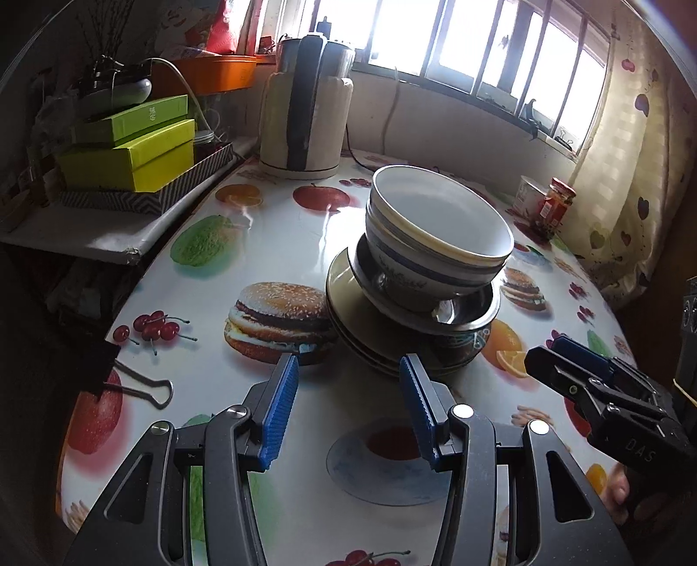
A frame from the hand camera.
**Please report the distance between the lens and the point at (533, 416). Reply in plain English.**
Along the camera's viewing axis, the point at (533, 416) is 18 centimetres out.

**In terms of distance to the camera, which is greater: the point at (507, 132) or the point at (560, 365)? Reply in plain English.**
Comparing the point at (560, 365) and the point at (507, 132), the more distant object is the point at (507, 132).

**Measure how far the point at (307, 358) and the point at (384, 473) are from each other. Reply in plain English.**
As the crow flies, the point at (307, 358) to the point at (384, 473) is 10 centimetres.

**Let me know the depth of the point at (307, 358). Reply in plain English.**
Looking through the camera, the point at (307, 358) is about 20 centimetres away.

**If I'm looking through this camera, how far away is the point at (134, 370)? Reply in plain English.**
From the lens, the point at (134, 370) is about 15 centimetres away.

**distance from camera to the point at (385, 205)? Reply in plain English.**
From the viewpoint of this photo, the point at (385, 205) is 15 centimetres away.

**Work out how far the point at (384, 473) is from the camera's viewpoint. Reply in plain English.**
Seen from the camera, the point at (384, 473) lies at a depth of 14 centimetres.

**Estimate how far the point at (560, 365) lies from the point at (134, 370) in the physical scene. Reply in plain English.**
The point at (560, 365) lies at a distance from the point at (134, 370) of about 29 centimetres.

